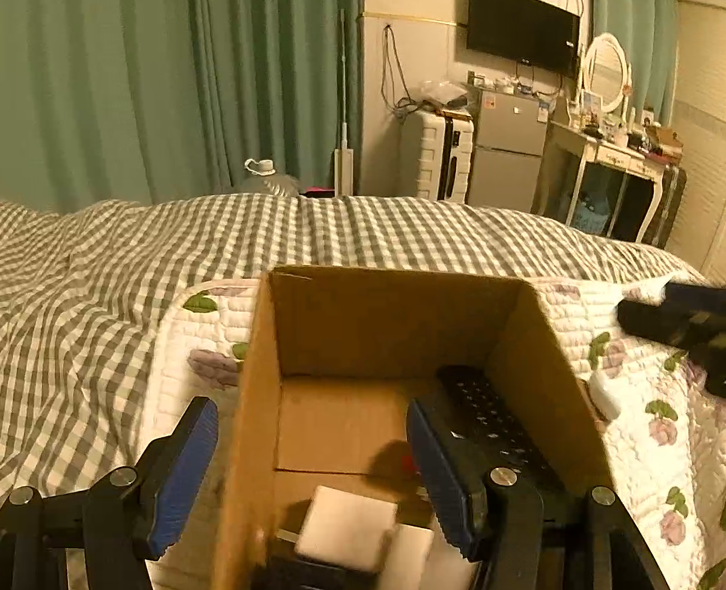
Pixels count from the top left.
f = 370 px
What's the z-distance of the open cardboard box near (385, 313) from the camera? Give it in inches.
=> about 10.2 in
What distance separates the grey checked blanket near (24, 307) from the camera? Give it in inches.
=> about 9.8 in
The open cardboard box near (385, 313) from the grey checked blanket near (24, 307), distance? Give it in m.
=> about 0.343 m
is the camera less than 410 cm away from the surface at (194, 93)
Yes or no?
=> yes
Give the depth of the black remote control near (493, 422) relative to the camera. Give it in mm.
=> about 230 mm
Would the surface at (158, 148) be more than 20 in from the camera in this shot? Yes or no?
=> yes
